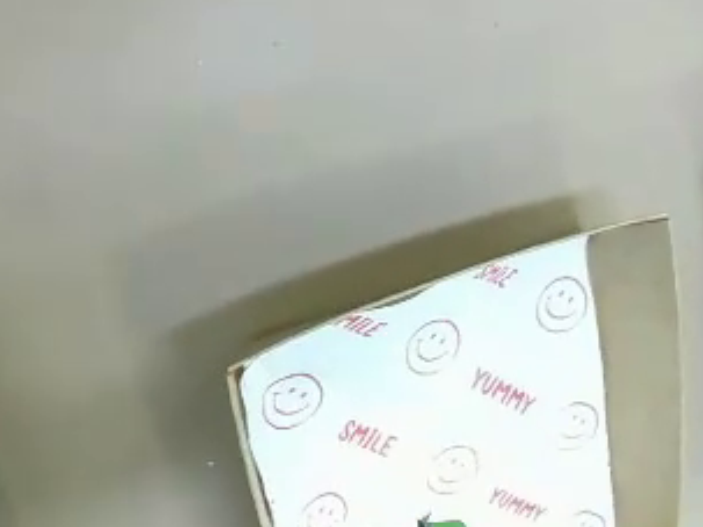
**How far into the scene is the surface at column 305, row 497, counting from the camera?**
0.242 metres.

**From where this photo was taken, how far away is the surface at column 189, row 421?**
0.226 metres.

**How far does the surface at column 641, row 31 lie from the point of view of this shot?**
0.243 metres.

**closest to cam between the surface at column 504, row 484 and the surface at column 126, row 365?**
The surface at column 126, row 365.

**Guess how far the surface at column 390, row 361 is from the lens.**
0.241 metres.

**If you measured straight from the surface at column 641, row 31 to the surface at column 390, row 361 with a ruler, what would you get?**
0.127 metres.

